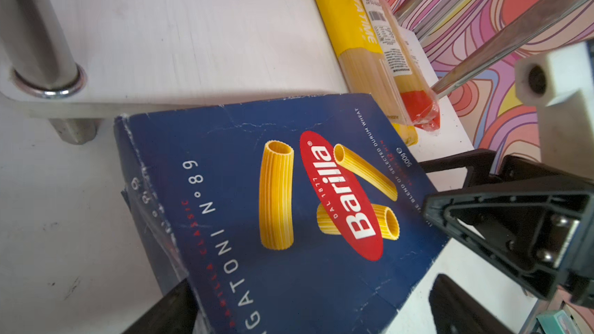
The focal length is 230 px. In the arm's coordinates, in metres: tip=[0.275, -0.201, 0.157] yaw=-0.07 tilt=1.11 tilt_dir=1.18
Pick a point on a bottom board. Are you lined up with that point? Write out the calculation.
Bottom board: at (48, 231)
Where the gripper would land, going straight down: (295, 294)
Offset right in the image ≈ -0.123 m
Offset up in the image ≈ 0.039 m
Image right, in the arm's axes = (cos(yaw), sin(yaw)) = (cos(-0.07), sin(-0.07)) = (0.998, -0.070)
Image up, in the arm's axes = (-sin(yaw), cos(yaw)) = (0.070, 0.998)
Move = offset right × image right + offset up × image up = -0.123 × (0.998, -0.070) + 0.039 × (0.070, 0.998) = (-0.120, 0.048) m
Goal = tip + move = (0.275, -0.201) + (-0.120, 0.048) = (0.155, -0.153) m
Length of the move = √((-0.120)² + 0.048²) = 0.129 m
Lined up (within 0.02 m)? 0.129 ≥ 0.02, so no
